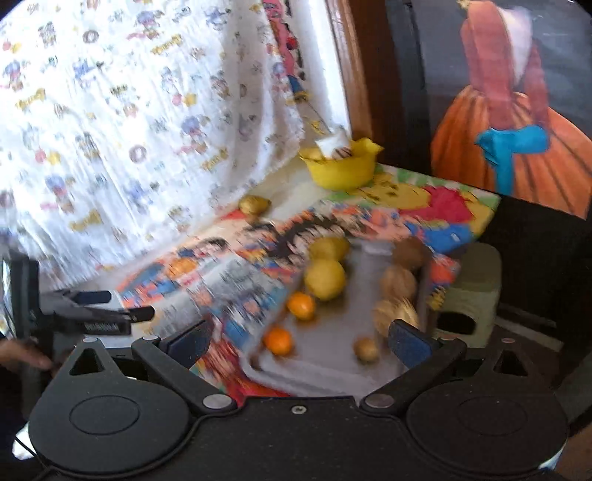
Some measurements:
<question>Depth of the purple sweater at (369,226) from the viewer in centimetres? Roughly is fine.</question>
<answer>purple sweater not visible</answer>
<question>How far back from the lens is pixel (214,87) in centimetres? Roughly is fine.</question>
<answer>48</answer>
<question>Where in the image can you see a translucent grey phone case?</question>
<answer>can't see any translucent grey phone case</answer>
